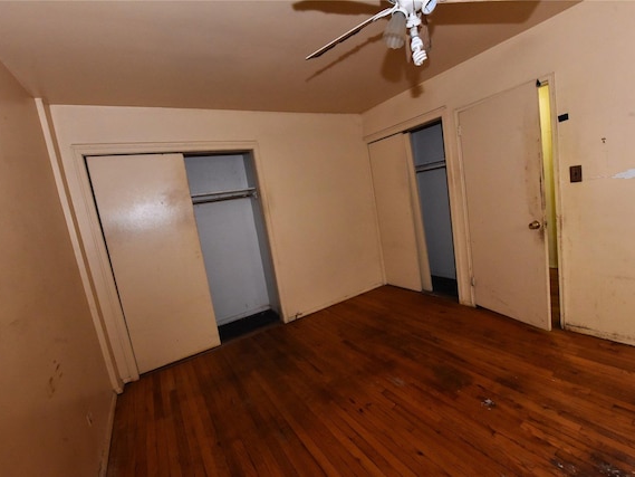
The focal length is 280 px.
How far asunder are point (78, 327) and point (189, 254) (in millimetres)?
1050

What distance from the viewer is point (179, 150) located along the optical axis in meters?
2.81

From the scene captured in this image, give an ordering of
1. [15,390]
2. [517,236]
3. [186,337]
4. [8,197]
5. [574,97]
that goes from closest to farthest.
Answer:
[15,390] < [8,197] < [574,97] < [517,236] < [186,337]

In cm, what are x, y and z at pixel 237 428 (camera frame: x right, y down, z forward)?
(-52, 124, 188)

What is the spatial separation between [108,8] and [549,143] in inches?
176

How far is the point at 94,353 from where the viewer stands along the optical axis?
2.20 m

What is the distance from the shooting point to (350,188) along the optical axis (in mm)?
3803

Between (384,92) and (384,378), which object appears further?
(384,92)

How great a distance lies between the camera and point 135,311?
270 cm

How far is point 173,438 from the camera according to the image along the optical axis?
1.89 m

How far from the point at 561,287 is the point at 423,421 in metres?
1.67

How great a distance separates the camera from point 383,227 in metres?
3.95

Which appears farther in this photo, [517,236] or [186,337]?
[186,337]

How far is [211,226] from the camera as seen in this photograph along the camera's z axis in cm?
364

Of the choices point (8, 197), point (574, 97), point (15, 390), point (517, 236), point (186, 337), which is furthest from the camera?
point (186, 337)

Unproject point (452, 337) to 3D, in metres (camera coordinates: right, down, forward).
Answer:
(1.21, 0.89, 2.45)

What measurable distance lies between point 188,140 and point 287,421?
260 cm

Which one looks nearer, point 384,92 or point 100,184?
point 100,184

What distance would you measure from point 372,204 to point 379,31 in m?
2.31

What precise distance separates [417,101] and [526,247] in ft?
6.07

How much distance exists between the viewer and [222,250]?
12.2 feet

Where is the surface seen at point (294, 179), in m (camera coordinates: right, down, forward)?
(-0.27, -0.71, 3.41)

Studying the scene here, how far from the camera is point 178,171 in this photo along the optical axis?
111 inches
